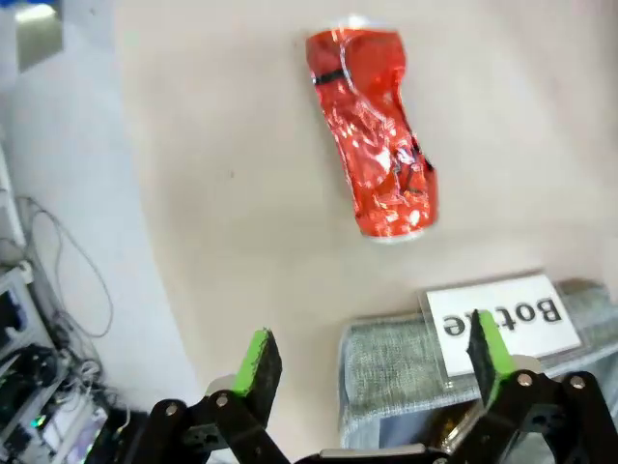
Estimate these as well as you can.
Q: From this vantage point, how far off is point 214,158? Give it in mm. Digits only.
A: 234
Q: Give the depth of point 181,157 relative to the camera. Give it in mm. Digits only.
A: 234
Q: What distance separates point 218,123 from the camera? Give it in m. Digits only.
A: 0.224
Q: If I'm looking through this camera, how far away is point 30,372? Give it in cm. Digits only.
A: 112.4
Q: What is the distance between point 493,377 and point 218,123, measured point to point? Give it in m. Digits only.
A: 0.215
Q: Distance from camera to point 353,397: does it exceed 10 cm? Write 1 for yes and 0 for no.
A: 1
